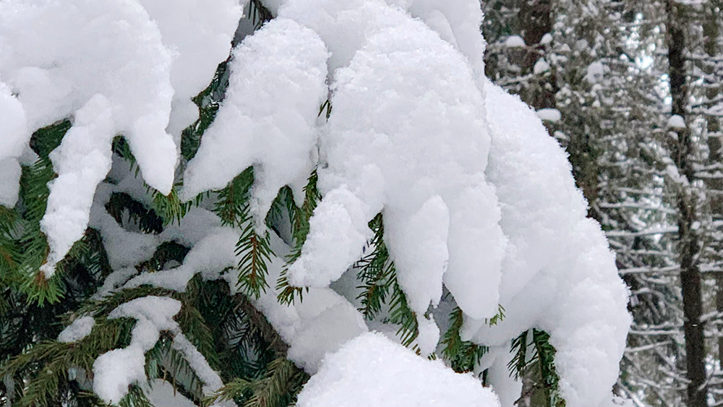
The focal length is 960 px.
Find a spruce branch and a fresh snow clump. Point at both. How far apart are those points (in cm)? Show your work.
Spruce branch: at (298, 238), depth ≈ 109.5 cm
Fresh snow clump: at (265, 116), depth ≈ 104.0 cm
Gap across the image ≈ 13.8 cm
Depth gap = 109.5 - 104.0 = 5.5 cm
Distance = sqrt(gap across the image^2 + depth gap^2) = sqrt(13.8^2 + 5.5^2) = 14.9 cm
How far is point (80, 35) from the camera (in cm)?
96.3
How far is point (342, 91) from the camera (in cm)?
103.9
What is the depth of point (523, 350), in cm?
128.5
